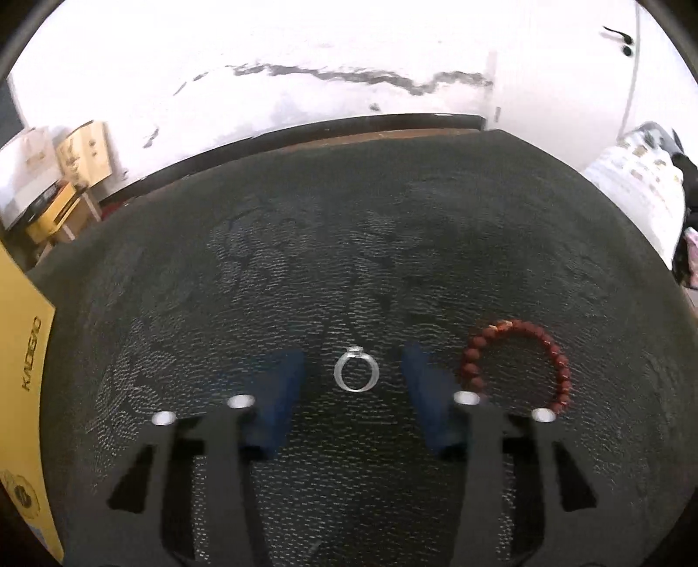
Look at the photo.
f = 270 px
toward the tiny charm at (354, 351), the camera-relative depth direction for the dark crack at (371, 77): closer
For the tiny charm versus the dark crack in the camera frame, the vertical direction is down.
